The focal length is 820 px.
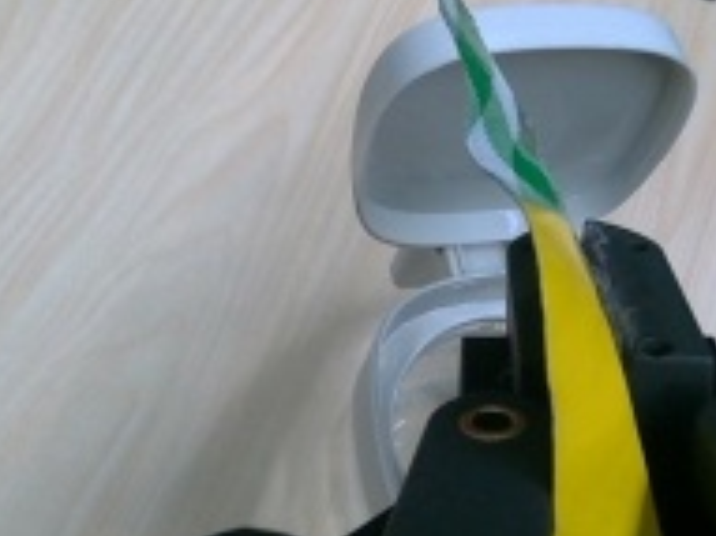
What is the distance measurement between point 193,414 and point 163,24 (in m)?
0.169

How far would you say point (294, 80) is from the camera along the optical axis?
357 millimetres

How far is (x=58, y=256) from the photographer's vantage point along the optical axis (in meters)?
0.316

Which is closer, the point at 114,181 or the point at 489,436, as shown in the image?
the point at 489,436

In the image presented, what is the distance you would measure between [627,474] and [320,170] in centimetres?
28.1

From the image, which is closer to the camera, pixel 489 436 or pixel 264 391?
pixel 489 436

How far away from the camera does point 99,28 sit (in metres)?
0.357

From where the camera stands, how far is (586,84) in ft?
0.557

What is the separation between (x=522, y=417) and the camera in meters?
0.074

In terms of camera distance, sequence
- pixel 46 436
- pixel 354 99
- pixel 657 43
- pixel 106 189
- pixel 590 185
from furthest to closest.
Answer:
pixel 354 99 → pixel 106 189 → pixel 46 436 → pixel 590 185 → pixel 657 43

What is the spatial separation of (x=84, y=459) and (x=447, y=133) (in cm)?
17.9

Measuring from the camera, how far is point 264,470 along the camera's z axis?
291 mm

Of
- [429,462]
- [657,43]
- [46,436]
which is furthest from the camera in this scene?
[46,436]

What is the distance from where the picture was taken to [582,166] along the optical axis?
20.5 centimetres

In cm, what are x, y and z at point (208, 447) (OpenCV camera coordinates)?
(-4.9, 6.1, 29.2)

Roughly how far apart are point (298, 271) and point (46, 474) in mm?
106

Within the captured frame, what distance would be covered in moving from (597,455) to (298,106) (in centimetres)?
29.8

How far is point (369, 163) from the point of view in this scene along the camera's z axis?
0.180m

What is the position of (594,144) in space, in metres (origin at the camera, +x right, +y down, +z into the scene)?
(0.059, -0.031, 0.197)

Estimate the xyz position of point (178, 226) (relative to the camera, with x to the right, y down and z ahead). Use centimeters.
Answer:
(-6.6, -1.6, 32.4)

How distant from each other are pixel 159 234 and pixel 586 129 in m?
0.185

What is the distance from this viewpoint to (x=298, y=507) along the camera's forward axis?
0.938 ft

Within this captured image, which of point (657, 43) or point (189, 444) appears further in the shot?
point (189, 444)
